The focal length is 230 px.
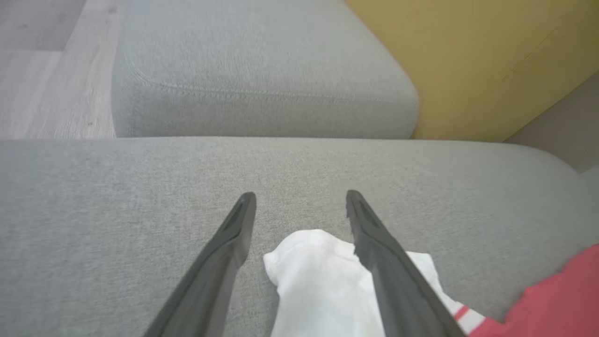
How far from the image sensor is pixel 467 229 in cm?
21.4

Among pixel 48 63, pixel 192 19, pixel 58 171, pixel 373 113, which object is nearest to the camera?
pixel 58 171

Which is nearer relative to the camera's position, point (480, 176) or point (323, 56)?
point (480, 176)

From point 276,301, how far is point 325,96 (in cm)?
31.1

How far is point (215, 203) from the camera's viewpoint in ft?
0.537

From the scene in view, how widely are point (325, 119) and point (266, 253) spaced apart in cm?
27.8

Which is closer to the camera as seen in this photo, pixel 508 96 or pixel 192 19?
pixel 192 19

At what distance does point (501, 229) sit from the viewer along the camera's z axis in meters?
0.229

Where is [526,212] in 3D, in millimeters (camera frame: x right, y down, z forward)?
(272, 41, 262)

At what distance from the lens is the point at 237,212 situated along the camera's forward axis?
0.089m

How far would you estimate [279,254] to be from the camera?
0.486 ft

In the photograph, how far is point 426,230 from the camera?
0.200 m

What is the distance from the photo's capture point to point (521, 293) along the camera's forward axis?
18.5 centimetres

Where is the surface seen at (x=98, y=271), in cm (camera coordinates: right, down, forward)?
(-10.9, 5.1, 12.0)

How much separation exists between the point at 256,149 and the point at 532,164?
469 millimetres

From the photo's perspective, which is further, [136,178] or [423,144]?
[423,144]

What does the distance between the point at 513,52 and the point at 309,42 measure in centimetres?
35.8

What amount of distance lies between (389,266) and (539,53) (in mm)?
533

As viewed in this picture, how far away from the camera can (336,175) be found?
0.710 ft

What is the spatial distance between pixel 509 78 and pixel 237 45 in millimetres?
482

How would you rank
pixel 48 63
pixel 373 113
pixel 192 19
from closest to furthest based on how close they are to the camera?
pixel 192 19 → pixel 373 113 → pixel 48 63

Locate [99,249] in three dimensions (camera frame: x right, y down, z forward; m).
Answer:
(-0.114, 0.041, 0.126)

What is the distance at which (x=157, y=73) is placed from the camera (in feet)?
0.916
